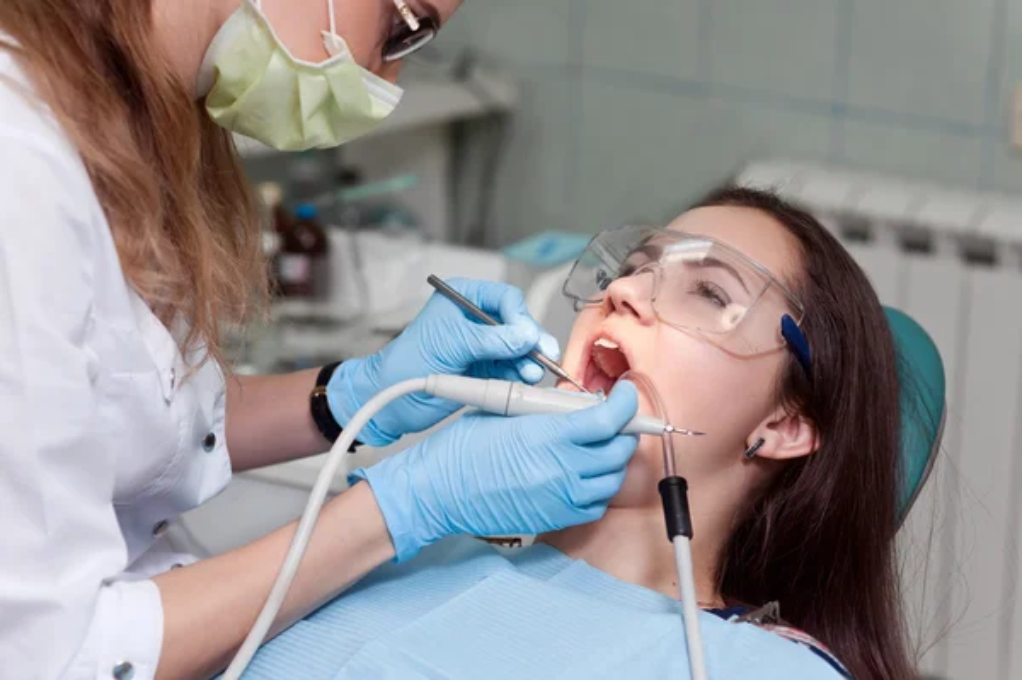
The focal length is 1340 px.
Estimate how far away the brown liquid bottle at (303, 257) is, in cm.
257.2
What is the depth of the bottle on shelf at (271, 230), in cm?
261.7
